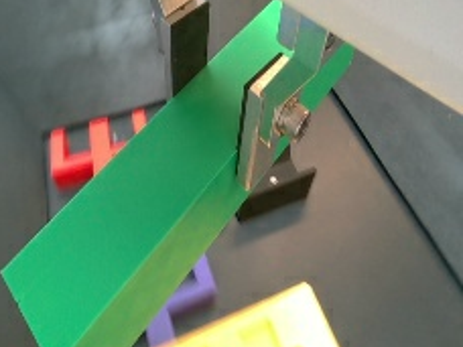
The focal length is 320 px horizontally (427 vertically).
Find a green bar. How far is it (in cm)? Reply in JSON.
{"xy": [86, 287], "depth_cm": 11.8}
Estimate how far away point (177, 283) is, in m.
0.154
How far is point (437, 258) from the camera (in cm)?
45.5
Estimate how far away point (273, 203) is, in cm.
47.9
